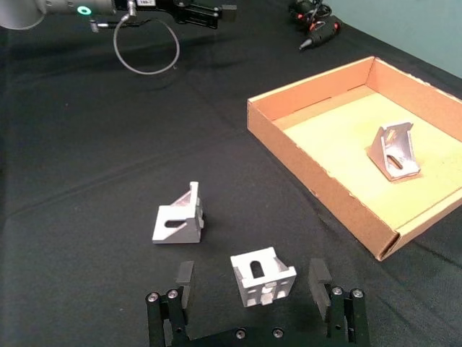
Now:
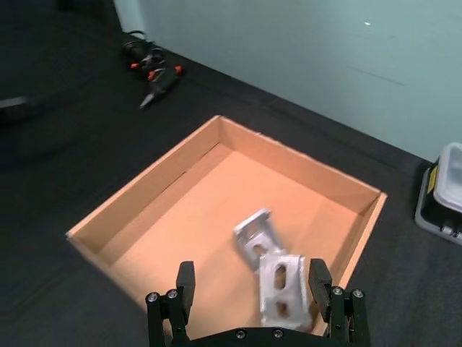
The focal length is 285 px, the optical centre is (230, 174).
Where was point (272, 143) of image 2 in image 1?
[422, 84]
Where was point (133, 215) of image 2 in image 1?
[286, 113]
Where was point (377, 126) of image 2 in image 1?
out of view
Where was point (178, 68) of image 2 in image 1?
[336, 25]
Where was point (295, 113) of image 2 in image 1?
[446, 78]
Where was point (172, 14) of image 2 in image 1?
out of view
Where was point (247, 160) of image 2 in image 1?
[389, 102]
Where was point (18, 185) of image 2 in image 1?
[203, 79]
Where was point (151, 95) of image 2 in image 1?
[310, 40]
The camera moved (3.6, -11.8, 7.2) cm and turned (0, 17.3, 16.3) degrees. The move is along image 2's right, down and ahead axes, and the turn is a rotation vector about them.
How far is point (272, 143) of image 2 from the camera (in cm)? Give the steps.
In image 1: (422, 84)
Lens distortion: small
With the camera's turn undone = (422, 84) rotated by (0, -17.3, -16.3) degrees = (289, 62)
Shift in y = 62 - 143 = -81 px
Pixels from centre = 62 - 174 = -112 px
Depth = (focal length * move down - pixels from centre * move ahead) / shift = (285 * (-11.8) - (-112) * 7.2) / (-81) = (-3363 - (-806.4)) / (-81) = -2556.6 / (-81) = 31.6 cm
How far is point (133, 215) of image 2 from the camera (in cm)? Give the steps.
In image 1: (286, 113)
Lens distortion: small
With the camera's turn undone = (286, 113) rotated by (0, -17.3, -16.3) degrees = (181, 112)
Shift in y = 112 - 215 = -103 px
Pixels from centre = 112 - 174 = -62 px
Depth = (focal length * move down - pixels from centre * move ahead) / shift = (285 * (-11.8) - (-62) * 7.2) / (-103) = (-3363 - (-446.4)) / (-103) = -2916.6 / (-103) = 28.3 cm
